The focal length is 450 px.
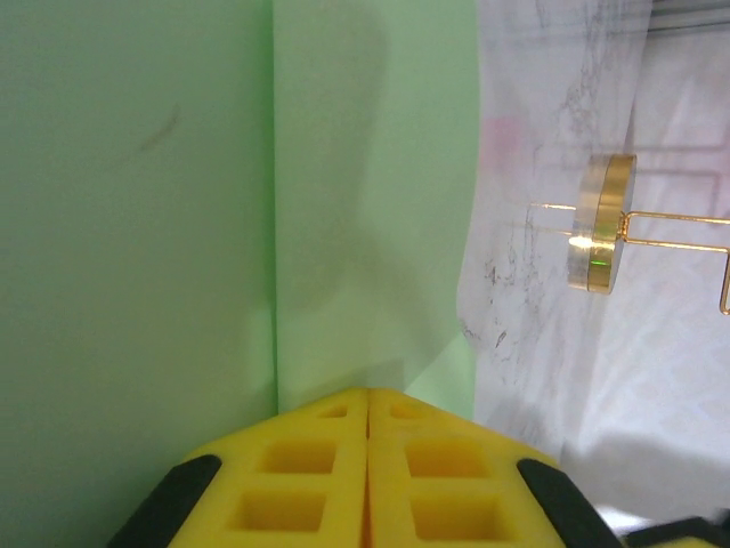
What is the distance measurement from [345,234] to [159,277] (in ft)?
0.129

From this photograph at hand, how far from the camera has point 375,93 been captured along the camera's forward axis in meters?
0.089

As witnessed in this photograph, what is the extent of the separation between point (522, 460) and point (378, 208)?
0.055 metres

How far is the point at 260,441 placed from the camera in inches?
2.67

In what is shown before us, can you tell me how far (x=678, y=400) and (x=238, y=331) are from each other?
2.124 feet

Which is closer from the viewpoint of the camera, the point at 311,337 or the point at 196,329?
the point at 196,329

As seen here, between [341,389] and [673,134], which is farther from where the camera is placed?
[673,134]

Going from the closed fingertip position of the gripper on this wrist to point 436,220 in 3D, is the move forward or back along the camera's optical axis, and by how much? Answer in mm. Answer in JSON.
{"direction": "forward", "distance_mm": 19}

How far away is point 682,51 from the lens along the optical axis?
0.566m

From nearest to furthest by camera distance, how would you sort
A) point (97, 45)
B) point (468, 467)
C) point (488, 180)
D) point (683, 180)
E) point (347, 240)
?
point (97, 45) < point (468, 467) < point (347, 240) < point (488, 180) < point (683, 180)

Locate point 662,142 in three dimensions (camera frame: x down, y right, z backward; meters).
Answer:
(-0.169, 0.389, -0.575)

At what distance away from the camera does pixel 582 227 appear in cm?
37.3

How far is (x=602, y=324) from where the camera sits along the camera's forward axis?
60.1cm

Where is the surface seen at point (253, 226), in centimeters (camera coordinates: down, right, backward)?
(-0.7, -1.7, -7.1)

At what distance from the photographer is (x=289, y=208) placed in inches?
3.11

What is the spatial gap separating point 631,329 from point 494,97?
1.799 ft

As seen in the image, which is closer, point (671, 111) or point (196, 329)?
point (196, 329)

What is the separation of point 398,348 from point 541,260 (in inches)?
6.99

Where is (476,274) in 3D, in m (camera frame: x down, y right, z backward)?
(0.001, 0.041, -0.164)

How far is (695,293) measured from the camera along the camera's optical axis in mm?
546

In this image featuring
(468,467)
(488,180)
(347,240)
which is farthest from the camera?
(488,180)

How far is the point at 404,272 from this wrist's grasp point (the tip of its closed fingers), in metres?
0.032

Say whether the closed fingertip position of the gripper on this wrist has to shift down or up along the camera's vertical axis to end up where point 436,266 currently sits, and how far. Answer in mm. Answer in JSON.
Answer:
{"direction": "up", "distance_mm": 31}

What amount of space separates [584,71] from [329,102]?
0.249 meters

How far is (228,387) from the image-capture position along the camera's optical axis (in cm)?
7.2

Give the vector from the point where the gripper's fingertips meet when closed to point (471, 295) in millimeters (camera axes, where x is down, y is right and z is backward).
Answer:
(-21, 38, -68)

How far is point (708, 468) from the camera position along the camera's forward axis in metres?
0.529
